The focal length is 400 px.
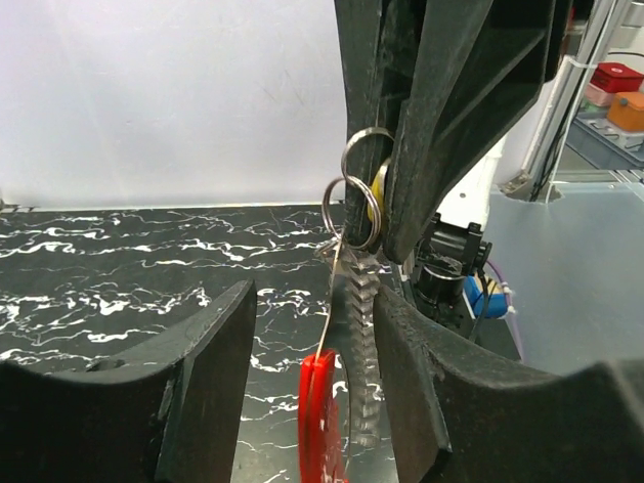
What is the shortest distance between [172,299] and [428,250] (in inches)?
14.37

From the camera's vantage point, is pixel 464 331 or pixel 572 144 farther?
pixel 572 144

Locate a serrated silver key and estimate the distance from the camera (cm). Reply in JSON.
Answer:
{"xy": [361, 334], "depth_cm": 14.5}

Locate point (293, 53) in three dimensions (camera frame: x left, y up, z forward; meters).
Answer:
(0.044, 0.288, 0.613)

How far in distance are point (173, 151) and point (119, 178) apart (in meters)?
0.13

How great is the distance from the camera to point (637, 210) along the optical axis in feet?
2.46

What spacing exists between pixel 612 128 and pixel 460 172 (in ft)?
8.94

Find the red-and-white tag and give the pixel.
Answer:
(319, 415)

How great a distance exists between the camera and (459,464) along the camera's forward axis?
0.06 metres

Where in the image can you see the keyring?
(352,208)

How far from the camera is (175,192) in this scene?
77.9cm

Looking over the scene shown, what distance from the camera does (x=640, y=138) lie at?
2.19 metres

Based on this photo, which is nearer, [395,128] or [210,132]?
[395,128]

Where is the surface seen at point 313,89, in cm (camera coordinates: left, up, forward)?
(1.3, 24.6, 65.1)

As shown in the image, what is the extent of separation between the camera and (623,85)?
230.0 cm

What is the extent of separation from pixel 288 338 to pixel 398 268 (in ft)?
0.69

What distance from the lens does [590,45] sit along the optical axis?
60.4 centimetres

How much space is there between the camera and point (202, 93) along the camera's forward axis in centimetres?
64.9

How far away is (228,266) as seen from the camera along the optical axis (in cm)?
63.0

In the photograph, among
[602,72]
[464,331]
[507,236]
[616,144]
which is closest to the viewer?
[464,331]
